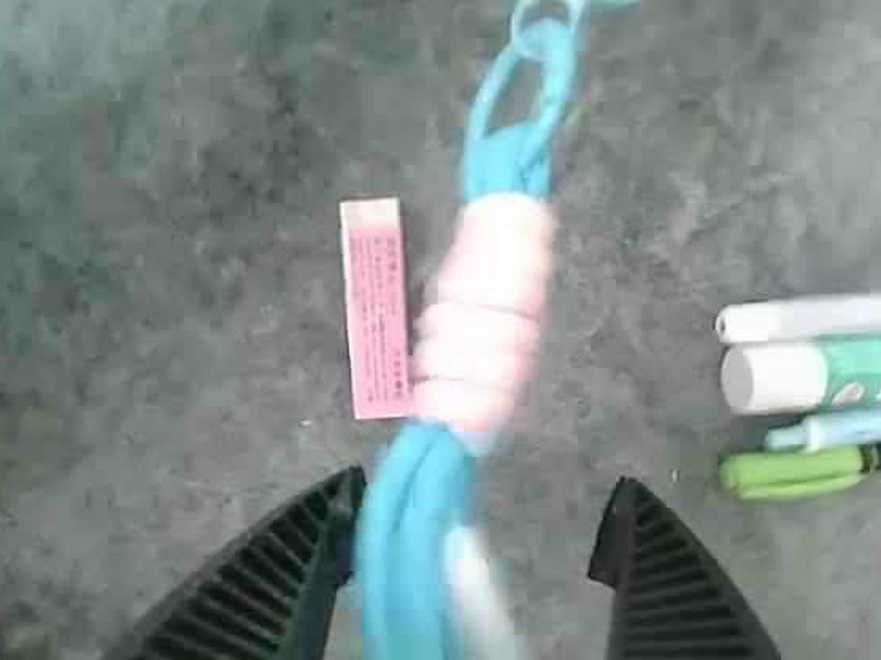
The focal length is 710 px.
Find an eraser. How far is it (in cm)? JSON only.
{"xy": [377, 310], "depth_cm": 19.2}
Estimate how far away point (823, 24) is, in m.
0.203
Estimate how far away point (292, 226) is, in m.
0.201
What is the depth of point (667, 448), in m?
0.220
